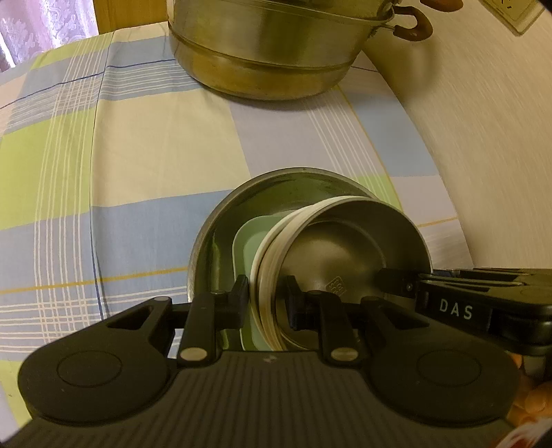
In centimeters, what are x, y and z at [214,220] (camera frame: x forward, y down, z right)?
(20.4, 0.1, -4.4)

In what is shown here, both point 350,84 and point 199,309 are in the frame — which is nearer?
point 199,309

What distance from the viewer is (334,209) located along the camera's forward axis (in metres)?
0.164

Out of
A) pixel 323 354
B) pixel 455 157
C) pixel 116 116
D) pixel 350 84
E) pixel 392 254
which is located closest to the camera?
pixel 323 354

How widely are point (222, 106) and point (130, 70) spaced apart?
15.6cm

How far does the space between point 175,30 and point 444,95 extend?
38.8cm

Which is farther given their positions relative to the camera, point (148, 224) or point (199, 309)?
point (148, 224)

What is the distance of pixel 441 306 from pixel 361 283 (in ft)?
0.257

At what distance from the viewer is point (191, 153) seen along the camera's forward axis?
0.259 metres

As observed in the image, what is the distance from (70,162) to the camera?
0.223m

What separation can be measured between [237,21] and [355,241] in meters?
0.216

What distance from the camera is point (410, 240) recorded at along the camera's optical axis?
15.5 cm

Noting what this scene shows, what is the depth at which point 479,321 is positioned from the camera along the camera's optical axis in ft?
0.239

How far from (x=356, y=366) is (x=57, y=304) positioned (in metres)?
0.261

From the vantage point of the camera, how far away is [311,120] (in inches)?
12.25

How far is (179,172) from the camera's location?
0.249 metres

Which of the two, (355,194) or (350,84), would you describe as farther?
(350,84)

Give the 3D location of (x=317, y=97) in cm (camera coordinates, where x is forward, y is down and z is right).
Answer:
(32.9, -17.0, 6.7)

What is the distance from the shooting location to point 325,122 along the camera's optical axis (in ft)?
1.034

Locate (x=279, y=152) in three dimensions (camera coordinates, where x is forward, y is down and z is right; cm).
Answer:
(28.3, -7.4, 1.1)

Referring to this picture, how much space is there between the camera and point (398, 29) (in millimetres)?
209

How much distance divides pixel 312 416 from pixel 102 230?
0.798 ft

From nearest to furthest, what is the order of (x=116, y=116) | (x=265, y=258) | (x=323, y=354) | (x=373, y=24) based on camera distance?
(x=323, y=354) → (x=265, y=258) → (x=373, y=24) → (x=116, y=116)
